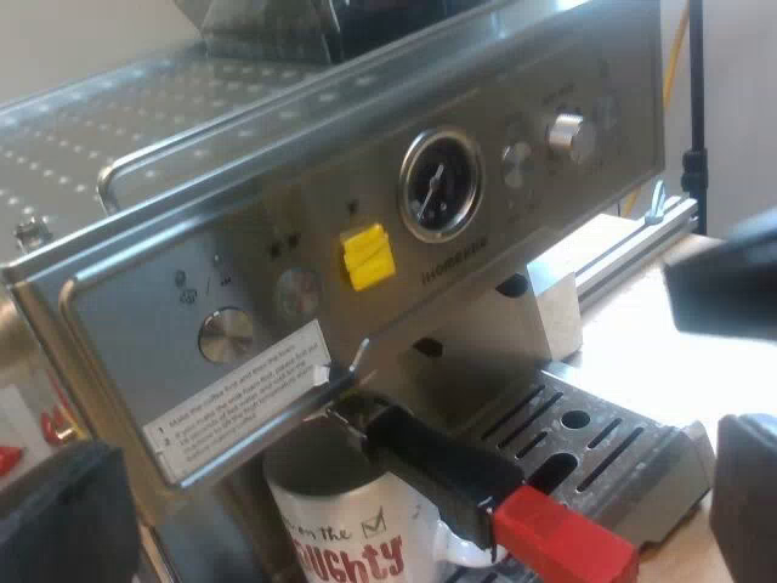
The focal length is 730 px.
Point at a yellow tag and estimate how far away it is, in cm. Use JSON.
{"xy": [367, 255], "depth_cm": 26.9}
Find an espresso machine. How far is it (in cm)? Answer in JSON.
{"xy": [366, 207], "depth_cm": 26.5}
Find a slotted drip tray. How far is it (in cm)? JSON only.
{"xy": [595, 443], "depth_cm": 45.9}
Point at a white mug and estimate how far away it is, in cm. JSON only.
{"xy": [346, 542], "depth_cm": 35.2}
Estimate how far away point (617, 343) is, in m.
0.630
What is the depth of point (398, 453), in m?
0.288
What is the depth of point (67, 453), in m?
0.111
